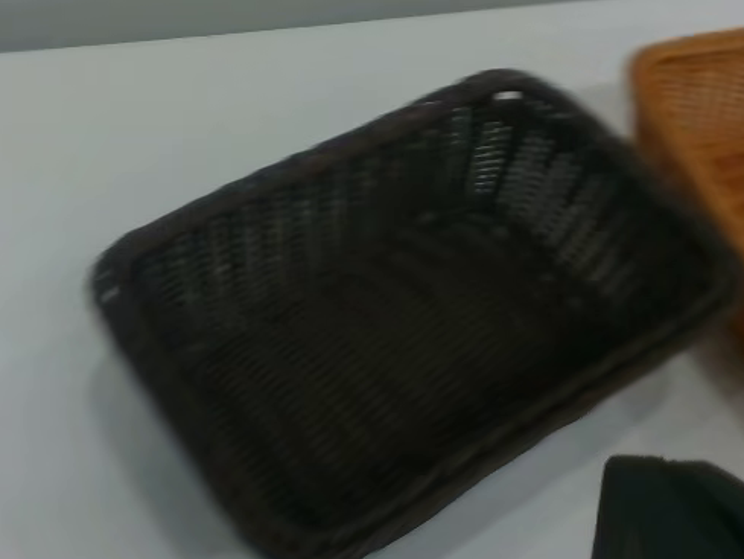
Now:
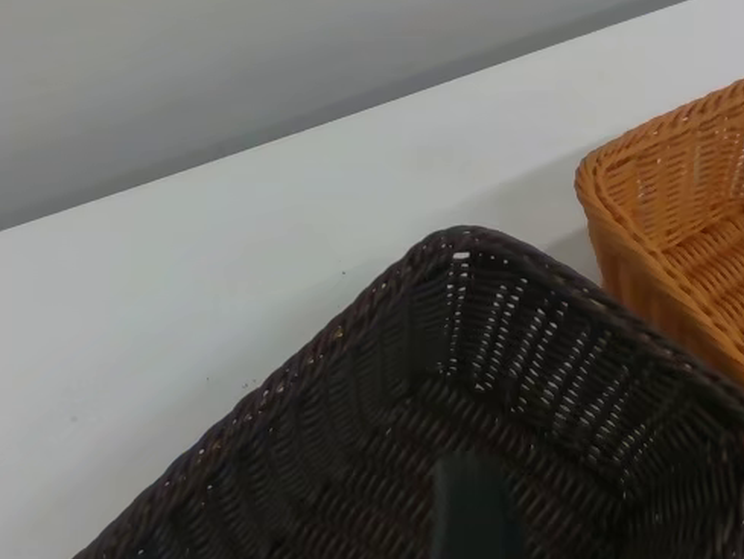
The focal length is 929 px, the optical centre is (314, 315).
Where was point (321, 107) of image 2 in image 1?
[422, 11]
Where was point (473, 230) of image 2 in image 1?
[525, 74]
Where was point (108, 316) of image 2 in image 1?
[198, 117]
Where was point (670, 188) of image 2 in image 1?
[713, 104]
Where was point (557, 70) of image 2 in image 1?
[642, 12]
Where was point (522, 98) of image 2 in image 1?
[604, 27]
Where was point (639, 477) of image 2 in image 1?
[620, 313]
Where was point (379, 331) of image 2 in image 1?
[424, 140]
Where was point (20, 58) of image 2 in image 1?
out of view
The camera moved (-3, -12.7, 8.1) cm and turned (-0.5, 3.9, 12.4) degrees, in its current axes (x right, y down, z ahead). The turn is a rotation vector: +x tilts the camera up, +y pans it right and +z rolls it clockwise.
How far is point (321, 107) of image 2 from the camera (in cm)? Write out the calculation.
Match in image 1: (422, 11)
Lens distortion: small
Without the rotation = (422, 11) rotated by (0.5, -3.9, -12.4) degrees = (291, -6)
Disparity in y = -6 - 107 = -113 px
Pixels from centre = -6 - 315 = -321 px
Depth = (focal length * move down - pixels from centre * move ahead) / disparity = (929 * (-12.7) - (-321) * 8.1) / (-113) = (-11798.3 - (-2600.1)) / (-113) = -9198.2 / (-113) = 81.4 cm
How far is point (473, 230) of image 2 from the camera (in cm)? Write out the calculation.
Match in image 1: (525, 74)
Lens distortion: small
Without the rotation = (525, 74) rotated by (0.5, -3.9, -12.4) degrees = (404, 35)
Disparity in y = 35 - 230 = -195 px
Pixels from centre = 35 - 315 = -280 px
Depth = (focal length * move down - pixels from centre * move ahead) / disparity = (929 * (-12.7) - (-280) * 8.1) / (-195) = (-11798.3 - (-2268)) / (-195) = -9530.3 / (-195) = 48.9 cm
